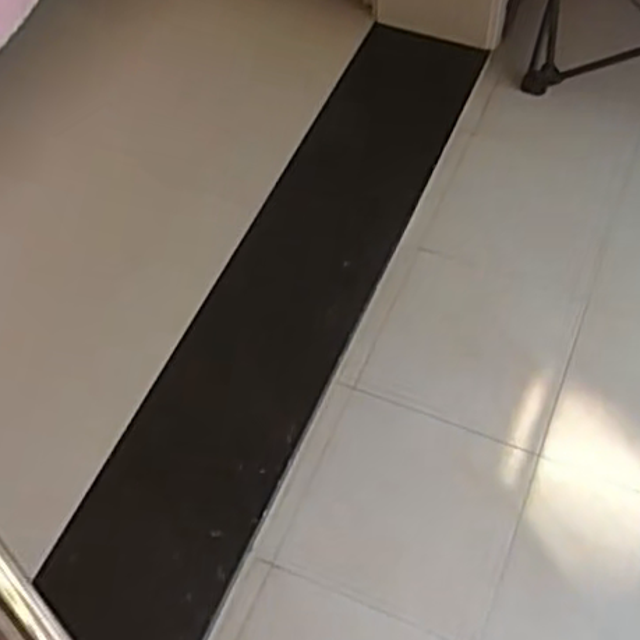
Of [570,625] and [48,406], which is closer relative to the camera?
[570,625]

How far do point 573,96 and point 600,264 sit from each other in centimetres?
37.8

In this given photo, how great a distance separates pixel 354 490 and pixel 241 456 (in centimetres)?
17.2

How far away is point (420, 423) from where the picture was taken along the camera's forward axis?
1.339 meters

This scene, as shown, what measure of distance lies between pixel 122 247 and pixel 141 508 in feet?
1.877

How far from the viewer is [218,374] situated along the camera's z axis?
1.364 m

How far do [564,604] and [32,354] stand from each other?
992 mm

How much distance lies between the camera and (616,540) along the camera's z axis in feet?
3.942

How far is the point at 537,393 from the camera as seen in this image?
1.355 metres

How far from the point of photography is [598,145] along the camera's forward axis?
65.95 inches

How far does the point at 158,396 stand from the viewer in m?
1.346

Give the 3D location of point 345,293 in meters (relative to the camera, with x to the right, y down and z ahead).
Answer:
(0.042, -0.044, 1.443)

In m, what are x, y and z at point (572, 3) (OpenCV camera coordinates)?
(0.466, -0.585, 1.581)

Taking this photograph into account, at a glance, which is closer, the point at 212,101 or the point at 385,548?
the point at 385,548

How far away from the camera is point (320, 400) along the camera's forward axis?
1326mm

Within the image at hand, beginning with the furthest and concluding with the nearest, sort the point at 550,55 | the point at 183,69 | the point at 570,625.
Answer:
the point at 183,69, the point at 550,55, the point at 570,625

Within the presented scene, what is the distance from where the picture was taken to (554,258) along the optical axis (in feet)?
5.068

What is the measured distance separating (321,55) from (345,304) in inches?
25.29

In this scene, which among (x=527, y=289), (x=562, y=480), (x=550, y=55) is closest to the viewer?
(x=562, y=480)

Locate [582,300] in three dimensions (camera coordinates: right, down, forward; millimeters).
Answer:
(448, -34, 1482)

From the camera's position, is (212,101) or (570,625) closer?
(570,625)

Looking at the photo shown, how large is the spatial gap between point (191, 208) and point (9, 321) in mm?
393

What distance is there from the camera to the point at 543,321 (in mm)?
1451
